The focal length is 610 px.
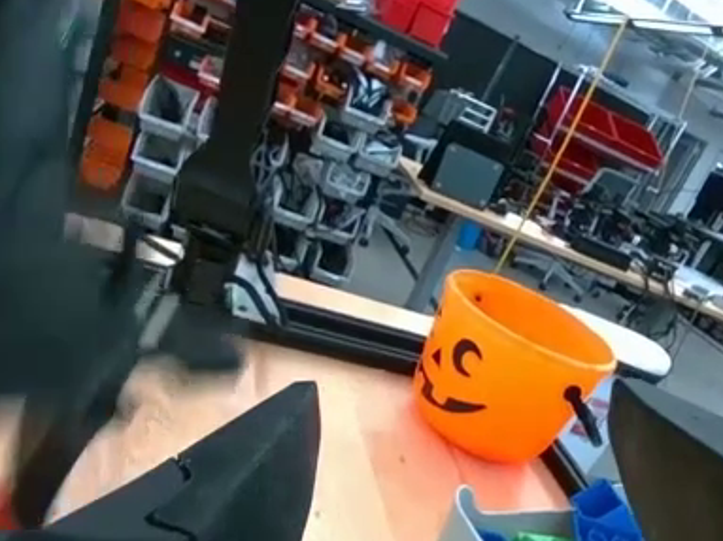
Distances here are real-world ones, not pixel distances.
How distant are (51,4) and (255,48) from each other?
0.309 meters

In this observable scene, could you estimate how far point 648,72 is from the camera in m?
5.034

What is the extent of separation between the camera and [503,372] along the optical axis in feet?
1.639

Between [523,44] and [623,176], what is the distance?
135.9cm

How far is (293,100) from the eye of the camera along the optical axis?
211.8 cm

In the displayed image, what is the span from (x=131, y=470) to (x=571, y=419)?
0.367 m

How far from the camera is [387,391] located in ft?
1.973

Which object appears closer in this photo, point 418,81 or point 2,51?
point 2,51

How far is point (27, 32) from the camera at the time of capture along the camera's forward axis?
18.1 cm

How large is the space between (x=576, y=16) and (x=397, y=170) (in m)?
3.473

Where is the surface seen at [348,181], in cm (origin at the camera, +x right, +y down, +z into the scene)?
(-4.1, -31.0, 217.4)

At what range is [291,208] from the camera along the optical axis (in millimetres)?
2252

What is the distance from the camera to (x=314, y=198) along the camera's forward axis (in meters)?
2.228

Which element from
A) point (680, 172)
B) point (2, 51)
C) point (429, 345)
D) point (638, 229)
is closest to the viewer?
point (2, 51)

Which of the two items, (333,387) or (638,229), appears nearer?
(333,387)

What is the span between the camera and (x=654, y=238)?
9.746 ft

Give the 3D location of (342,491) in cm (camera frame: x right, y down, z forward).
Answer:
(-1.3, 16.2, 44.2)

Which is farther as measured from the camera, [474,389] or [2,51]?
[474,389]

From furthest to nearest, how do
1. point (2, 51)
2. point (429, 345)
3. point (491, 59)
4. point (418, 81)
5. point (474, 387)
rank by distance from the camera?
point (491, 59), point (418, 81), point (429, 345), point (474, 387), point (2, 51)

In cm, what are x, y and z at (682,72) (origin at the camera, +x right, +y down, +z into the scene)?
(269.7, -166.3, 499.4)

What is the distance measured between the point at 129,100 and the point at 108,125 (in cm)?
12.7

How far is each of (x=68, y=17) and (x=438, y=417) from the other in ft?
1.435

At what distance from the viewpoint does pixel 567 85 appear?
4737mm
